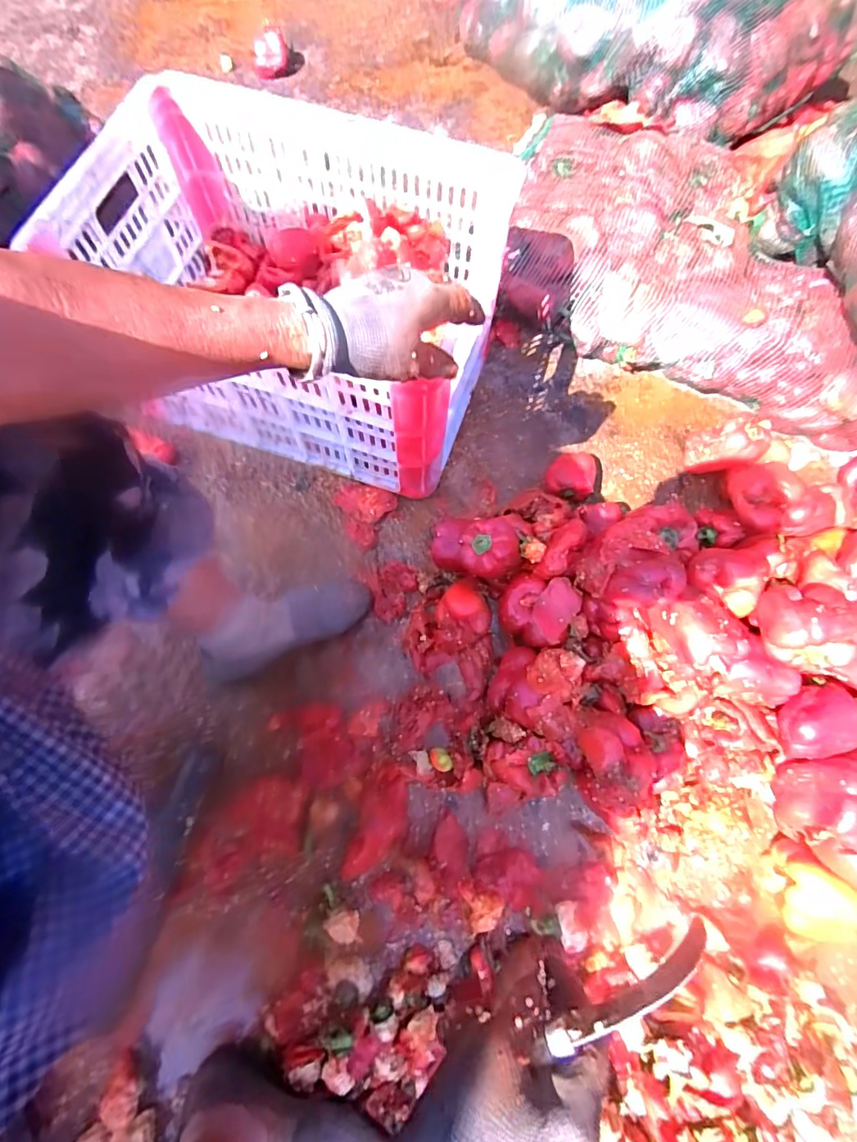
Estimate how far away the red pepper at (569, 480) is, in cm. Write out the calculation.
Endpoints: (544, 477), (601, 477)
True span ≈ 9.0 cm
Span in pixels = 601 − 544 = 57 px
Focal length ≈ 500 px
Distance from the camera = focal length × true span / span in pixels = 500 × 9.0 / 57 = 78.9 cm
